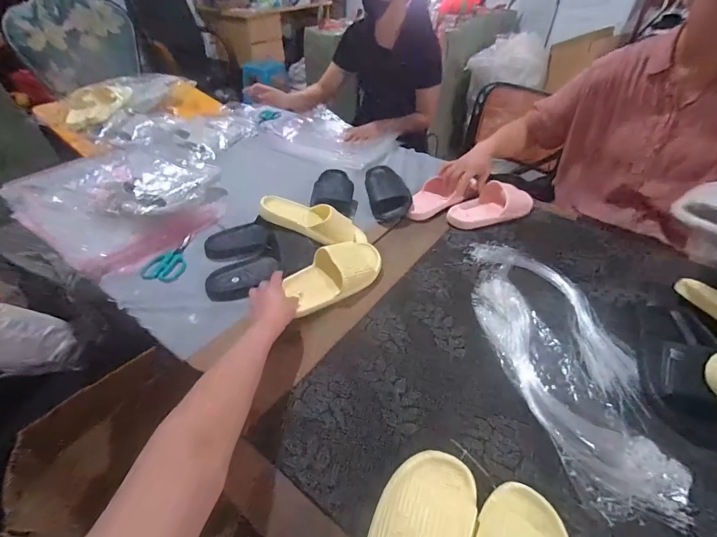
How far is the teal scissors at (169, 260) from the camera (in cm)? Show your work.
Edge pixels: (139, 272), (191, 239)
Actual size across the view ≈ 13.4 cm
Apparent size = √((191 − 139)² + (272 − 239)²) = 62 px
Focal length ≈ 360 px
Depth = focal length × actual size ÷ apparent size = 360 × 13.4 ÷ 62 = 77.8 cm
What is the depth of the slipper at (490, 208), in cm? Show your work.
Edge pixels: (446, 218), (531, 197)
Actual size across the view ≈ 22.2 cm
Apparent size = √((531 − 446)² + (218 − 197)²) = 88 px
Depth = focal length × actual size ÷ apparent size = 360 × 22.2 ÷ 88 = 90.8 cm
